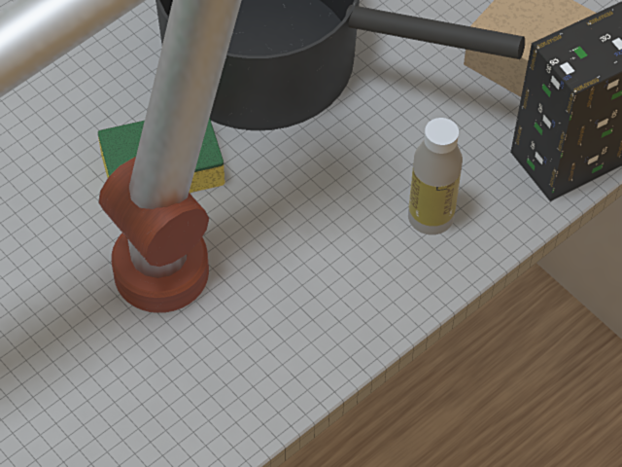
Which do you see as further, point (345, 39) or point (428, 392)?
point (428, 392)

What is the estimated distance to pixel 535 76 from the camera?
1.47 metres

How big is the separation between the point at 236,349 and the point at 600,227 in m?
0.94

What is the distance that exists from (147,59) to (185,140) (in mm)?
343

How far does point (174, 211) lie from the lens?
1375 mm

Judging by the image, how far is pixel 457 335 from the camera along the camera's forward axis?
7.870 feet

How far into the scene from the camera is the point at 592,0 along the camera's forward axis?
1695mm

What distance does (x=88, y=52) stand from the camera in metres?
1.65

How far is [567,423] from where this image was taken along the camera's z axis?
91.34 inches

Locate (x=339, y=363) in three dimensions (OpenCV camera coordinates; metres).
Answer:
(0.026, 0.117, 1.453)

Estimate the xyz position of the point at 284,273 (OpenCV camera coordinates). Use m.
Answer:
(-0.025, 0.038, 1.505)

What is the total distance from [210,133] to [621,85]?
0.39 meters

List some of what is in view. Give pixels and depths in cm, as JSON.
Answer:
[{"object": "bottle", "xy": [435, 178], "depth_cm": 145.3}]

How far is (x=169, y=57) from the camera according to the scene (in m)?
1.27

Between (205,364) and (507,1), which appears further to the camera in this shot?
(507,1)

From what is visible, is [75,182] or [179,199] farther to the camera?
[75,182]

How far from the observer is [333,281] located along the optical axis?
150.0cm

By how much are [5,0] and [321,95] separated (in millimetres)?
361
